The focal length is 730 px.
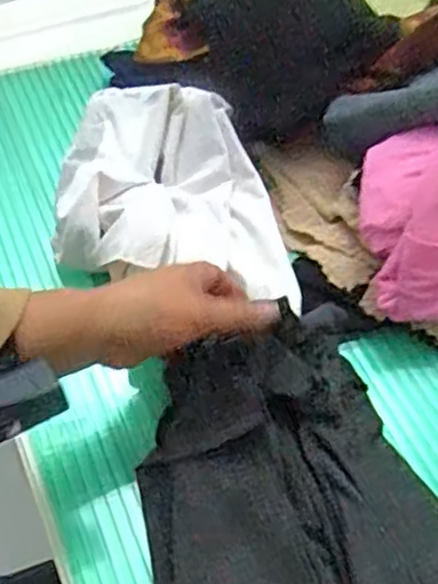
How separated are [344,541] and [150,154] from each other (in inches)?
14.09

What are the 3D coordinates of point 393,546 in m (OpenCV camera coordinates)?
(0.110, 0.161, 0.472)

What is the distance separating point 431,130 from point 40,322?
0.348m

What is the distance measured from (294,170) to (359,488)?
0.966ft

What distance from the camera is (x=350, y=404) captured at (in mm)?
528

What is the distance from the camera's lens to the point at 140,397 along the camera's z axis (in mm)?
616

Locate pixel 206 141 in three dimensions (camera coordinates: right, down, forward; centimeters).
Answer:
(-1.2, -13.2, 63.9)

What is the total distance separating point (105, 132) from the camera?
0.663 m

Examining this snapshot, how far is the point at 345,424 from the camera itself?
0.518m

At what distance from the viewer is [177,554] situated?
18.34 inches

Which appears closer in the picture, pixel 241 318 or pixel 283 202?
pixel 241 318

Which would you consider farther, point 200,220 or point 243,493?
point 200,220

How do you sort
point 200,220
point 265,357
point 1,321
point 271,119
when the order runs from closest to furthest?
point 1,321 < point 265,357 < point 200,220 < point 271,119

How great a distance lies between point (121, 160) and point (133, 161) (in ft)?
0.035

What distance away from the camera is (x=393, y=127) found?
1.996ft

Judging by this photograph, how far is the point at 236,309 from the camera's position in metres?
0.487

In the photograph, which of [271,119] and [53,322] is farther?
[271,119]

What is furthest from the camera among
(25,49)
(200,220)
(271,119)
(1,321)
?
(25,49)

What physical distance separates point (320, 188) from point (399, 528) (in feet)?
0.965

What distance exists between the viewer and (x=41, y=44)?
84.8 centimetres

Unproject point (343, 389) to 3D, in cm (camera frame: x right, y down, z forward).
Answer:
(8.9, 7.0, 53.0)

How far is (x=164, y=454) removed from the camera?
0.503 m

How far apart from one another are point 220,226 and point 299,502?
23.5 cm
